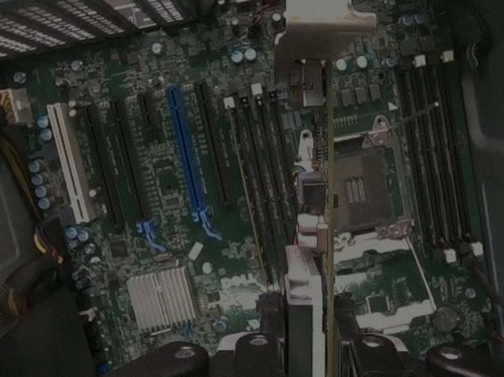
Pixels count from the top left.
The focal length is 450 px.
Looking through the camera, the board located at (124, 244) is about 13.3 in away.
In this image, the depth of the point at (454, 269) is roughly 13.2 in.
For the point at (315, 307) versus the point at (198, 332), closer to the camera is the point at (315, 307).
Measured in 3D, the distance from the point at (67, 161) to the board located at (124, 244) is 2.9 in.
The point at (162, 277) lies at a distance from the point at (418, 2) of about 10.8 in.
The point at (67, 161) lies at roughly 12.5 in from the camera.
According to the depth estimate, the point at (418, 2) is 12.1 in from the camera.
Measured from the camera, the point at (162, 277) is 13.1 in away.
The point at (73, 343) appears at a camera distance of 12.2 in.
